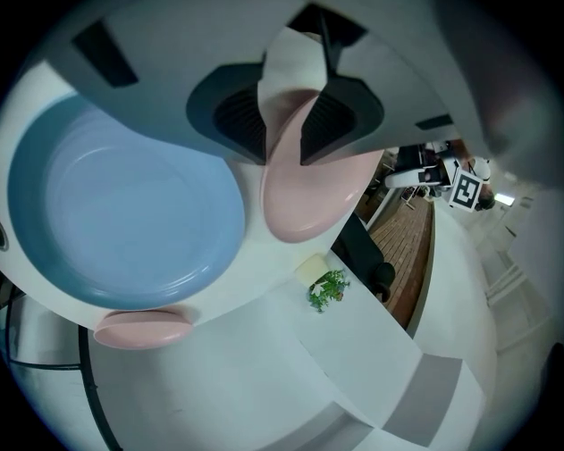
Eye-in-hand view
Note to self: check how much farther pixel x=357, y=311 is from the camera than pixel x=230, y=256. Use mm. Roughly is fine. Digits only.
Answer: 300
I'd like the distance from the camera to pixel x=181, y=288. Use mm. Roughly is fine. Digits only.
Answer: 165
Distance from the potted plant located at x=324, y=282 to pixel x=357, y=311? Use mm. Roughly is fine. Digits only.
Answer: 243
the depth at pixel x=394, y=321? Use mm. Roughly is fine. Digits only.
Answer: 437
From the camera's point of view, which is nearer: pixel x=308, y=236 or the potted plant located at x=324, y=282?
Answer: pixel x=308, y=236
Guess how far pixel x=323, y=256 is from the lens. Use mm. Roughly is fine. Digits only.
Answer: 578
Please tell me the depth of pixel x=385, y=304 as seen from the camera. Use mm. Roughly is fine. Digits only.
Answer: 695
